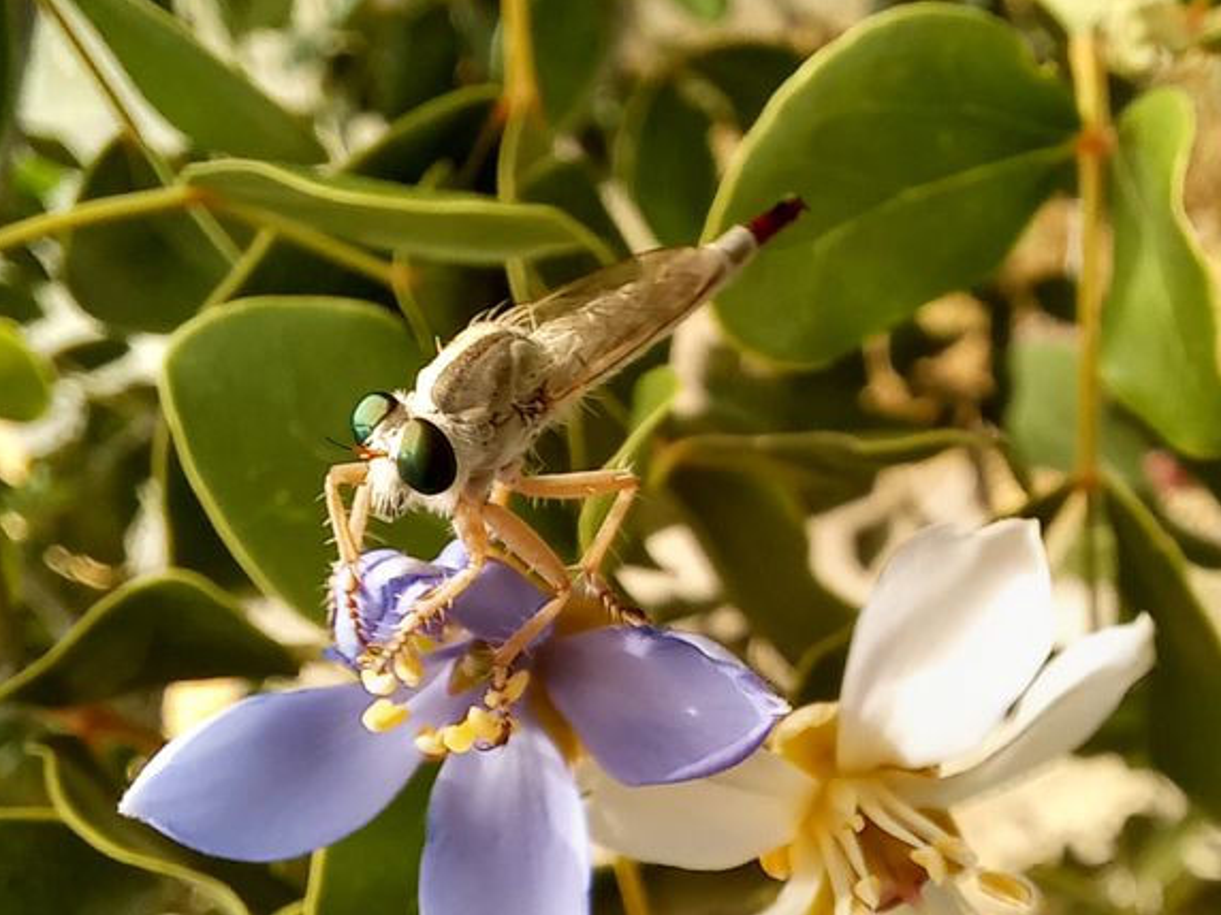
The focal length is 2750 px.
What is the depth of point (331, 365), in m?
0.109
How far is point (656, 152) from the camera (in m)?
0.163
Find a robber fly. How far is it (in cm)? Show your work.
Pixel: (504, 421)
Opposite edges: (349, 600), (782, 199)
Size in the image = sqrt((782 - 349)**2 + (600 - 199)**2) = 590 px
True size ~ 2.0 cm
Depth = focal length * true size / size in the image = 2750 * 2.0 / 590 = 9.3 cm
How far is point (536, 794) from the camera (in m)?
0.100
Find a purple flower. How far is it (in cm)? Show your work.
Pixel: (481, 771)
Opposite edges: (127, 813), (782, 711)
Size in the image = sqrt((782 - 127)**2 + (813 - 711)**2) = 663 px
True size ~ 2.4 cm
Depth = focal length * true size / size in the image = 2750 * 2.4 / 663 = 10.0 cm
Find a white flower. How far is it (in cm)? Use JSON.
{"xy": [884, 800], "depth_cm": 10.8}
